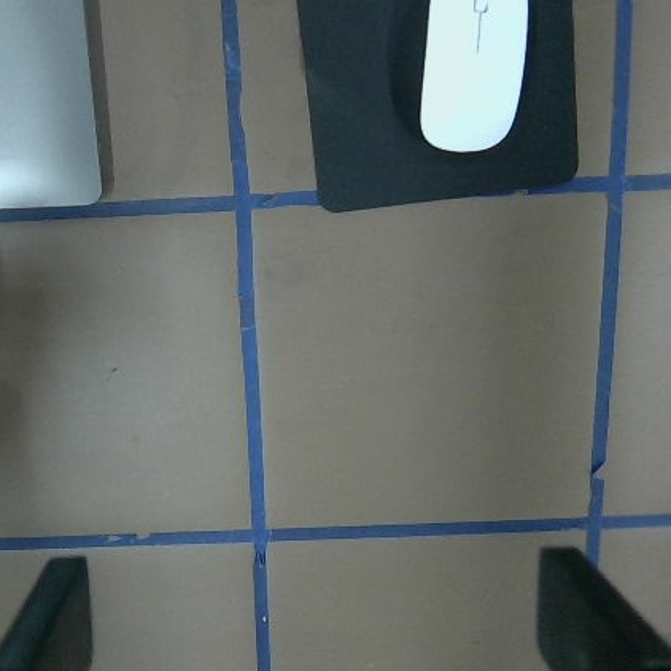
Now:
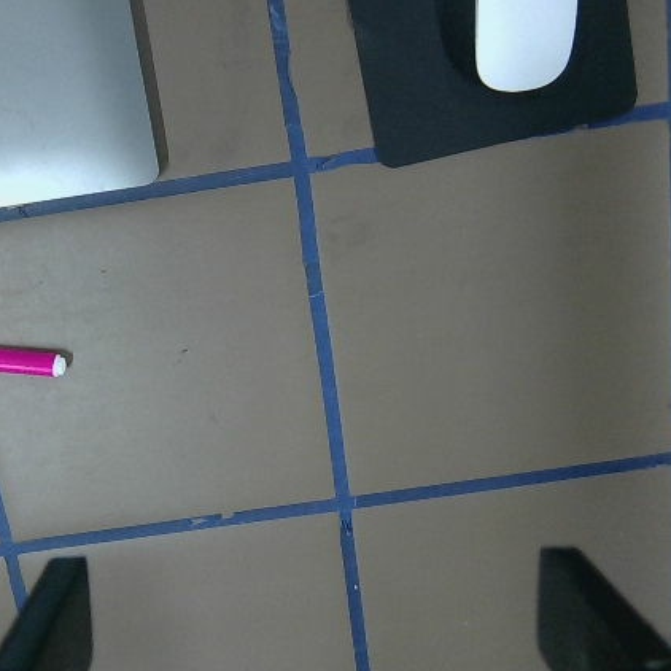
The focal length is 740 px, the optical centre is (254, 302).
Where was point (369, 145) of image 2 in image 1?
[312, 188]
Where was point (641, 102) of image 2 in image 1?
[581, 174]
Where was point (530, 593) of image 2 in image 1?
[435, 641]
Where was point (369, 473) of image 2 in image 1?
[287, 508]
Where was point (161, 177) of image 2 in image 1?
[104, 198]
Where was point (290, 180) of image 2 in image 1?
[231, 214]
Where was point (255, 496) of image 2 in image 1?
[171, 520]
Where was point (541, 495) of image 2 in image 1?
[453, 546]
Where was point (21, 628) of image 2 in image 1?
on the gripper
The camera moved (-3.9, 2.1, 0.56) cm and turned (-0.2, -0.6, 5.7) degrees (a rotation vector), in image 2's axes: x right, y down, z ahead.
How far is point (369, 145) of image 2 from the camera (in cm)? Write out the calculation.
In image 1: (312, 188)
Lens distortion: small
Without the rotation = (312, 188) rotated by (0.2, 0.6, -5.7) degrees = (308, 180)
Parallax in x = 308 − 369 = -61 px
Pixels from centre = 308 − 254 = 54 px
Depth = (focal length × move right − pixels from centre × move ahead) / parallax = (740 × (-3.9) − 54 × 0.56) / (-61) = (-2886 − 30.24) / (-61) = -2916.24 / (-61) = 47.8 cm
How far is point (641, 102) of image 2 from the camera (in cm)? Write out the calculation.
In image 1: (581, 174)
Lens distortion: small
Without the rotation = (581, 174) rotated by (0.2, 0.6, -5.7) degrees = (576, 138)
Parallax in x = 576 − 641 = -65 px
Pixels from centre = 576 − 254 = 322 px
Depth = (focal length × move right − pixels from centre × move ahead) / parallax = (740 × (-3.9) − 322 × 0.56) / (-65) = (-2886 − 180.32) / (-65) = -3066.32 / (-65) = 47.2 cm
